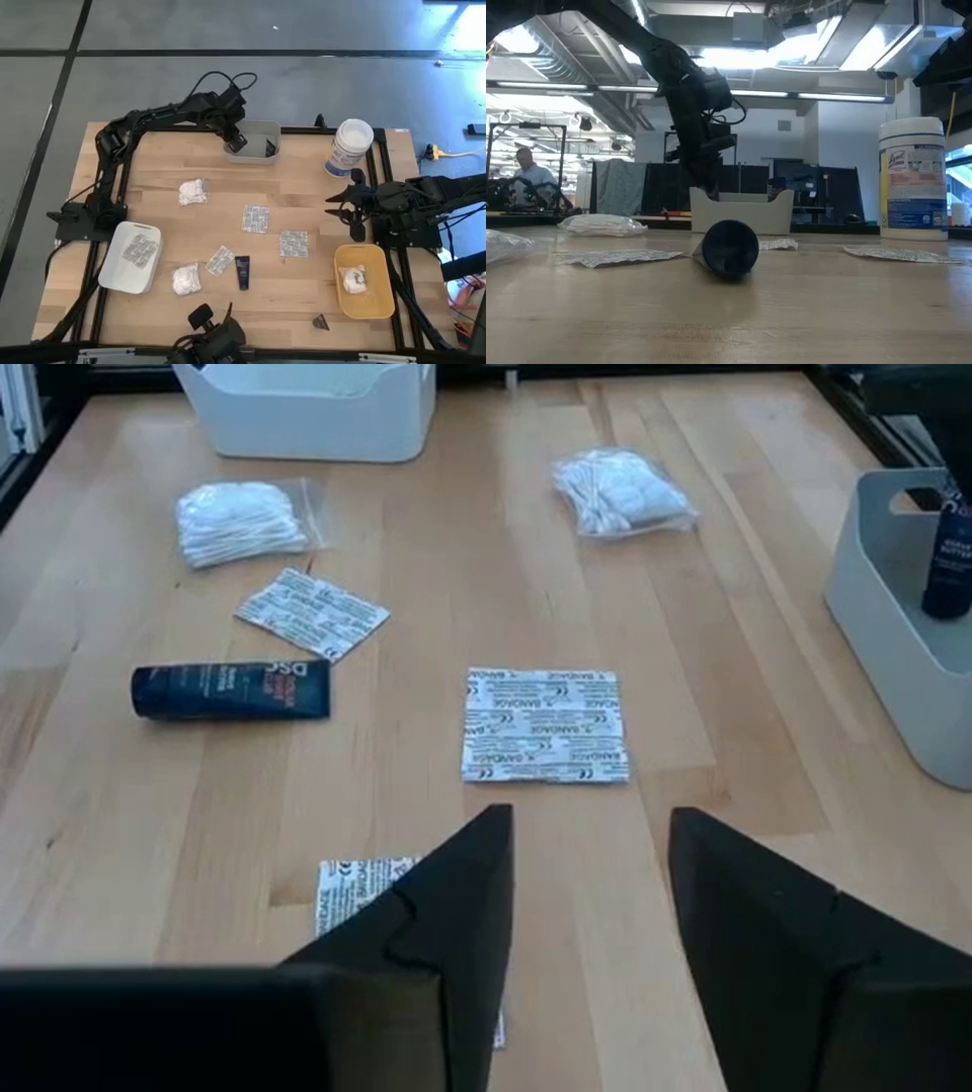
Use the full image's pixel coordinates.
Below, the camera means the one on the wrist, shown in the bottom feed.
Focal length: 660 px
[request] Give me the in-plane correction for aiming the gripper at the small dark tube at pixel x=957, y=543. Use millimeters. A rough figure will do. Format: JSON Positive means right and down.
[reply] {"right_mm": 242, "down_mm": -21}
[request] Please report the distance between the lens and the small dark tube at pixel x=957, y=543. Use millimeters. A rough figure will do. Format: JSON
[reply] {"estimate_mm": 393}
